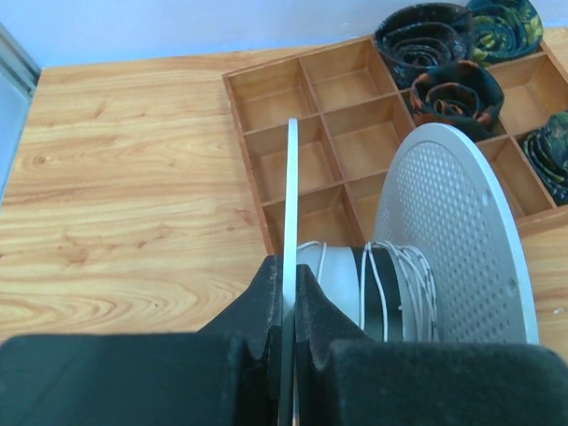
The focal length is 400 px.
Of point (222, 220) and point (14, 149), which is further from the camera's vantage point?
point (14, 149)

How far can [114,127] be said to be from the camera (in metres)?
0.501

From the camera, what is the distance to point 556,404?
0.100 feet

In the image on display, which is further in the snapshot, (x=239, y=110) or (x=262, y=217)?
(x=239, y=110)

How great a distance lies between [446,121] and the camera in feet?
1.186

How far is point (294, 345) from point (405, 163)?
0.474ft

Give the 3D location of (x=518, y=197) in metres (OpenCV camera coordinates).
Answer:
(0.235, -0.016, 0.397)

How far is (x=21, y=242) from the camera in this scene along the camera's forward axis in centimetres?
44.5

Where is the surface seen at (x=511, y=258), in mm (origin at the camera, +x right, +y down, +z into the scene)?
(64, 13, 111)

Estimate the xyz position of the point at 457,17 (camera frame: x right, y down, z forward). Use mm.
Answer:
(181, -204, 417)

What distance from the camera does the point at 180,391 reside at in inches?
1.23

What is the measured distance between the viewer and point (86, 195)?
463 millimetres

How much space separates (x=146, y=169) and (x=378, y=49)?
290 millimetres

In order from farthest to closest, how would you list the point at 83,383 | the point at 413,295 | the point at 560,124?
the point at 560,124
the point at 413,295
the point at 83,383

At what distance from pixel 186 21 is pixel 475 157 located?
1.525ft

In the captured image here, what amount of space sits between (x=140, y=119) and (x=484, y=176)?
1.503 feet

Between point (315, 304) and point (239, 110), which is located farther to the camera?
point (239, 110)

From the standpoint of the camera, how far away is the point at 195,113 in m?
0.498

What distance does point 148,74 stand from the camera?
53.5 cm

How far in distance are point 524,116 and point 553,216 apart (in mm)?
150

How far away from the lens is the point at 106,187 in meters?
0.465

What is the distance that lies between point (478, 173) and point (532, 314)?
49 mm

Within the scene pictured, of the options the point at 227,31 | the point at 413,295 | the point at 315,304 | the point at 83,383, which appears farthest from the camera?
the point at 227,31
